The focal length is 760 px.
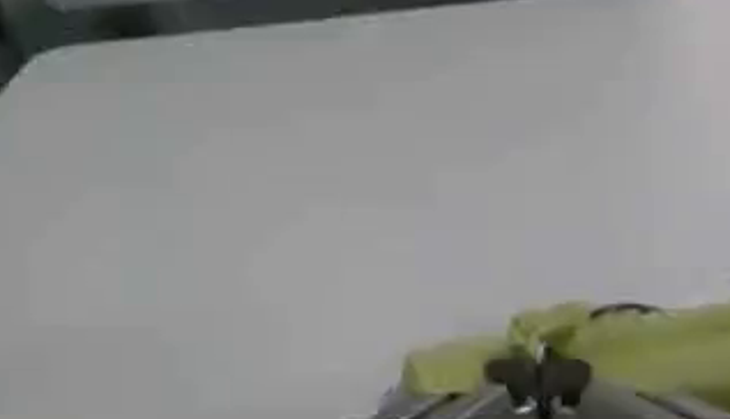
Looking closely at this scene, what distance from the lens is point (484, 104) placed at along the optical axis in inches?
16.57

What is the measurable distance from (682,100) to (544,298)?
18.2 centimetres

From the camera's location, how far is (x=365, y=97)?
446mm

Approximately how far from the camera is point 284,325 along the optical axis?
0.287 meters

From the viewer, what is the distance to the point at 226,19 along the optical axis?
1.340 meters

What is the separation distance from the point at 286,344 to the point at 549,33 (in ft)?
1.036

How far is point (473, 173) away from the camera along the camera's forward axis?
0.360 m

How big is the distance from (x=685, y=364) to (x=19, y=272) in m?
0.269

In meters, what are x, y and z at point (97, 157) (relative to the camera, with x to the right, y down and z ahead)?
(-0.137, -0.028, 0.425)

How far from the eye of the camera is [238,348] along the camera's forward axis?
0.281 m

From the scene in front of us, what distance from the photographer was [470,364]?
0.805 feet

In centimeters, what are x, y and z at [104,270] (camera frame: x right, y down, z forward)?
(-10.5, 2.5, 33.5)

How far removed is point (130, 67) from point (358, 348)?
33.5 centimetres

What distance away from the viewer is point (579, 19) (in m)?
0.515

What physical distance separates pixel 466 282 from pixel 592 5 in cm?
32.6

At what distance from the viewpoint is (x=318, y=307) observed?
0.293 m

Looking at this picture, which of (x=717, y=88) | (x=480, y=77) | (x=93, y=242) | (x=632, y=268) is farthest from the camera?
(x=480, y=77)

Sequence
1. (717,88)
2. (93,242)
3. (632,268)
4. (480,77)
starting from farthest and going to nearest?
(480,77) → (717,88) → (93,242) → (632,268)

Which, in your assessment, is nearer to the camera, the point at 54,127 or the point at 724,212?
the point at 724,212

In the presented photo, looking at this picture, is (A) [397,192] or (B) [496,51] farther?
(B) [496,51]

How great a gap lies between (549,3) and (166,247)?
0.346 m

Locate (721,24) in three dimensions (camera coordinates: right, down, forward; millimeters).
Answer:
(239, -125, 476)

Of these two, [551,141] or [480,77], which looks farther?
[480,77]
